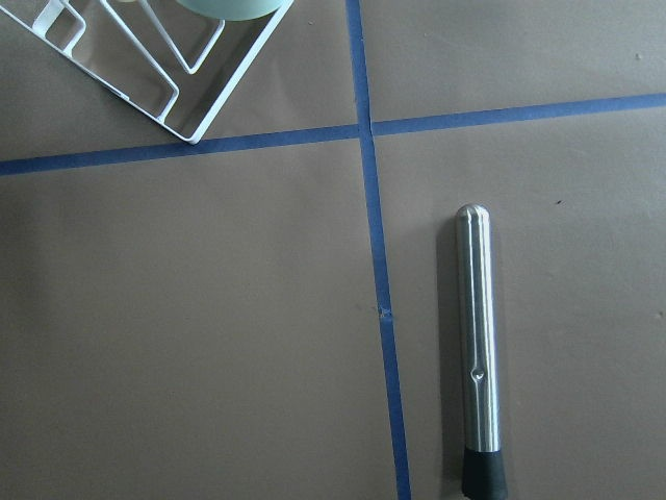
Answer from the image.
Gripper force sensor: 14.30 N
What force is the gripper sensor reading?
14.30 N
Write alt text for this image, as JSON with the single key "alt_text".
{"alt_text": "A metal rod with a black tip on a surface crossed by blue lines, near the corner of a white wire rack"}
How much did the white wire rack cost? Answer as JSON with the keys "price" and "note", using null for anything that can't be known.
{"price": null, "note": "The photo doesn't show what the rack cost."}
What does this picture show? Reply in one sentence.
A shiny metal rod with a black end lies on a brownish-grey surface marked with blue lines, with part of a white wire rack and a pale green object at the top left.
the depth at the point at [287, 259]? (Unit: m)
0.350 m.
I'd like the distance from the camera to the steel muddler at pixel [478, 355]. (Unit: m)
0.350 m.
